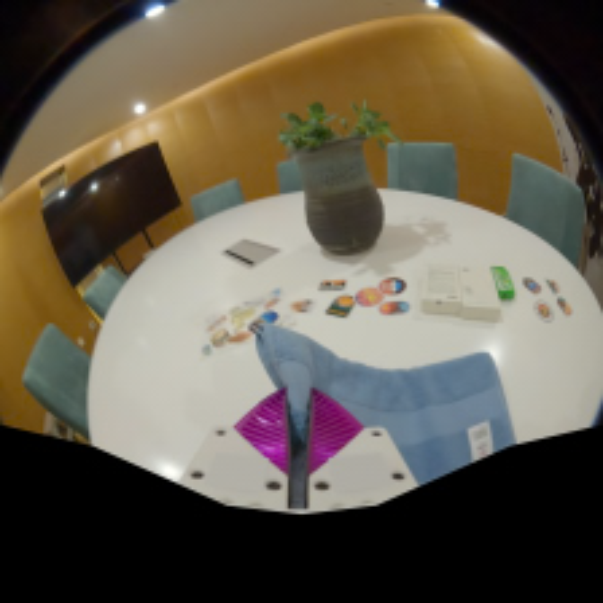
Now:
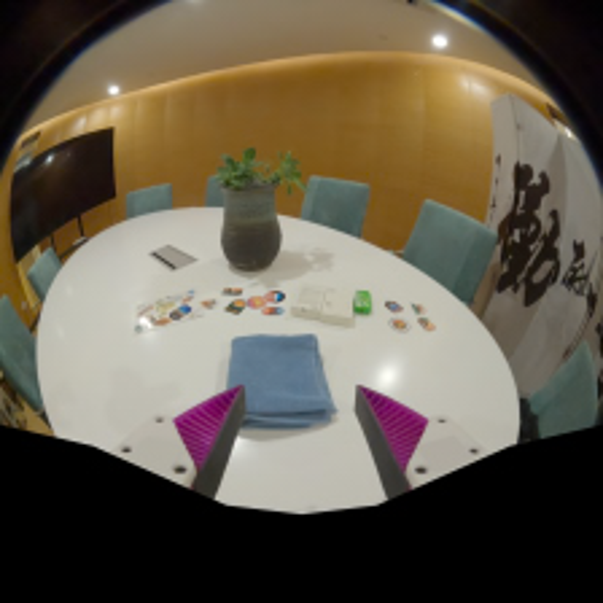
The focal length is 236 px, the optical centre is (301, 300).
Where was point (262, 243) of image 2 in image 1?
[362, 216]
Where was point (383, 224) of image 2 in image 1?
[470, 189]
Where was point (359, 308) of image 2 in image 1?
[502, 292]
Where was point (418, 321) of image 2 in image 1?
[557, 304]
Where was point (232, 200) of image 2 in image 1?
[311, 165]
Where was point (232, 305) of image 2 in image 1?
[336, 304]
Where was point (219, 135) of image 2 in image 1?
[275, 125]
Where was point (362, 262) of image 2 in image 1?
[480, 230]
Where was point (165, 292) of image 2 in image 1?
[243, 295]
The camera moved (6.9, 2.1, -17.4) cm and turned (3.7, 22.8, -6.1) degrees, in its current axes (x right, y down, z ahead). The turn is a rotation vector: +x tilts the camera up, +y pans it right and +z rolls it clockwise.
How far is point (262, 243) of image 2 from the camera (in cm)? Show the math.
Match in image 1: (362, 216)
Lens distortion: too large to triangulate
Depth ≈ 70.6 cm
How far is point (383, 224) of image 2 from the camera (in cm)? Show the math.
Match in image 1: (470, 189)
Lens distortion: too large to triangulate
Depth ≈ 256.9 cm
